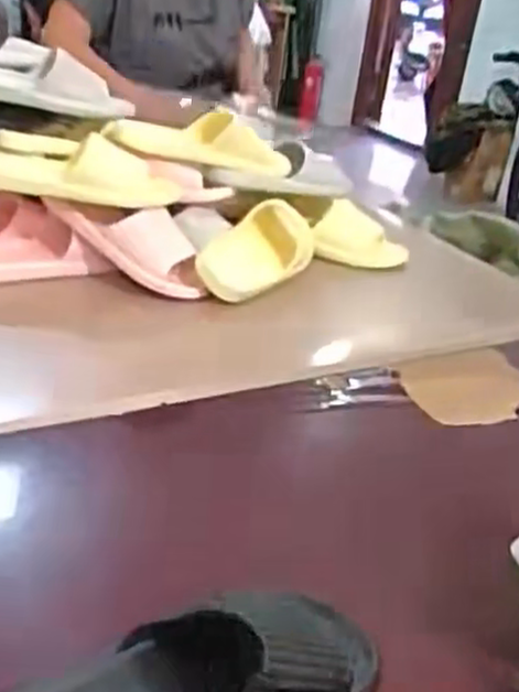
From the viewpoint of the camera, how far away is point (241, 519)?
2.552ft

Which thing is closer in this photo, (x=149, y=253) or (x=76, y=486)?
(x=76, y=486)

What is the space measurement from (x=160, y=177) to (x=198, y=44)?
719 mm

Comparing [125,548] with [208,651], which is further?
[125,548]

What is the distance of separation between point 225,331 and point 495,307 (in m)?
0.41

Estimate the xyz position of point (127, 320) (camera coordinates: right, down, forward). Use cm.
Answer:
(-16.7, -3.3, 101.5)

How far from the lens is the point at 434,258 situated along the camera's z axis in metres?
1.29

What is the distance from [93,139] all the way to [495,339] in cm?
61.1

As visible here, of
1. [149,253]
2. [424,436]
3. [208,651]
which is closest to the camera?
[208,651]

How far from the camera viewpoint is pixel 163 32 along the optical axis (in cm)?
169.9

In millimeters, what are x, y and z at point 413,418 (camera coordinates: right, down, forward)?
(166, 77, 878)

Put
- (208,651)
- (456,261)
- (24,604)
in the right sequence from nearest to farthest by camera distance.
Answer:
(208,651) → (24,604) → (456,261)

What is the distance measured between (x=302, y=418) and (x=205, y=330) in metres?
0.22

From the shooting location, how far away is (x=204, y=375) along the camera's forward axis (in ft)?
3.23

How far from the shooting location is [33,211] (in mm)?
1128

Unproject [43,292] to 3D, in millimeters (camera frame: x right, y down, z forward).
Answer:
(-278, -69, 1030)

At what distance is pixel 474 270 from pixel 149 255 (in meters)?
0.52

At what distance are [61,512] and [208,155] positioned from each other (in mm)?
625

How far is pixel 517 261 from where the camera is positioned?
1932mm

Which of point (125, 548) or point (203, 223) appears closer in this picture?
point (125, 548)

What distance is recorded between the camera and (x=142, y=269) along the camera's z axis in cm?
104.7

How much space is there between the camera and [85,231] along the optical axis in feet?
3.48

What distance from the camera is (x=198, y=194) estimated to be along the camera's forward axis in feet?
3.73
